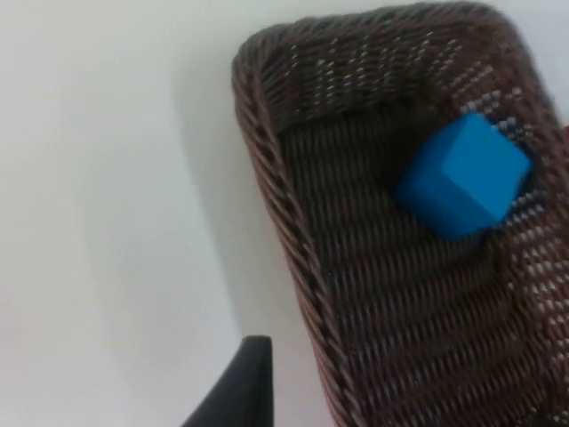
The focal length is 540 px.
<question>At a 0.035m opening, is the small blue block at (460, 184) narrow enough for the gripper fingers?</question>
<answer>Nope.</answer>
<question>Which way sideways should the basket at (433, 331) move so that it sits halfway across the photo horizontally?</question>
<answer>Left.</answer>
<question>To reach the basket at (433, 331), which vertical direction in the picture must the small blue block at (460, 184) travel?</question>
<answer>Down.</answer>
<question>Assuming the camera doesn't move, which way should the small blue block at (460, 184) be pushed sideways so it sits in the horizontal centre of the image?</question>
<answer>Left.</answer>
